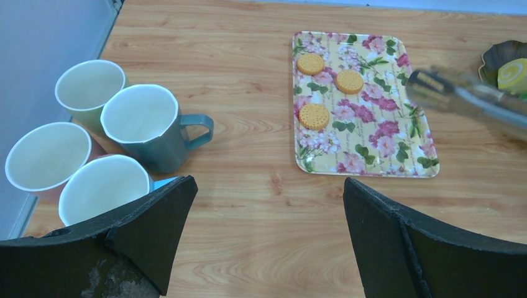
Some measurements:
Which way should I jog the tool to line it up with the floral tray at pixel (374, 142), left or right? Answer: Relative to the end effector, the floral tray at pixel (374, 142) falls on the right.
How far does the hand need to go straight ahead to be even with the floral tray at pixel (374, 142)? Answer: Projected onto the approach axis, the distance from the fingertips to the floral tray at pixel (374, 142) comes to 194 mm.
